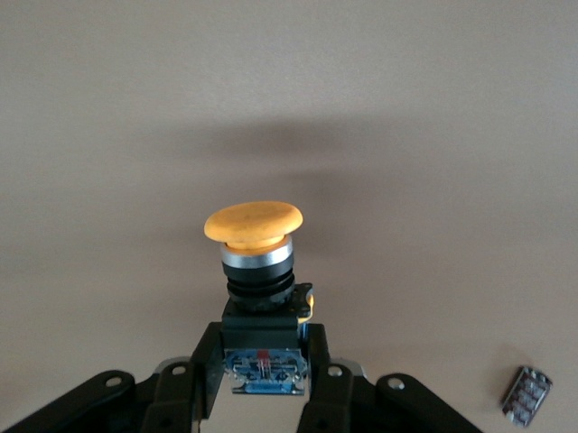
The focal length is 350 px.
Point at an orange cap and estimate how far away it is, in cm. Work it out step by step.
Position in the image: (253, 224)
Edges: (204, 233), (303, 217)
Apparent size = √((303 − 204)² + (233 − 217)²) = 100 px
Physical size ≈ 4.0 cm
Distance from the camera = focal length × physical size ÷ apparent size = 350 × 4.0 ÷ 100 = 14.0 cm
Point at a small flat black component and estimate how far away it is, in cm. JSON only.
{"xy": [526, 394], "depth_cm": 39.1}
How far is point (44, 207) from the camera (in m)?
0.334
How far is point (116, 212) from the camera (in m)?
0.337
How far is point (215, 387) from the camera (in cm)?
14.0
